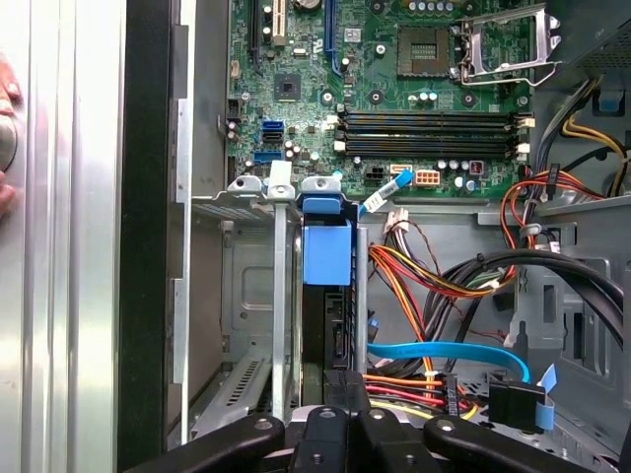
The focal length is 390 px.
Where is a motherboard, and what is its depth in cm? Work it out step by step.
Position in the image: (347, 89)
Endpoints: (228, 99), (529, 99)
Apparent span = 529 − 228 = 301 px
Actual span ≈ 24.3 cm
Depth = focal length × actual span ÷ apparent span = 390 × 24.3 ÷ 301 = 31.5 cm
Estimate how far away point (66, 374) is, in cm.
33.6
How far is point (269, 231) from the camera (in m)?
0.329
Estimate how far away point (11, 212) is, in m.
0.337
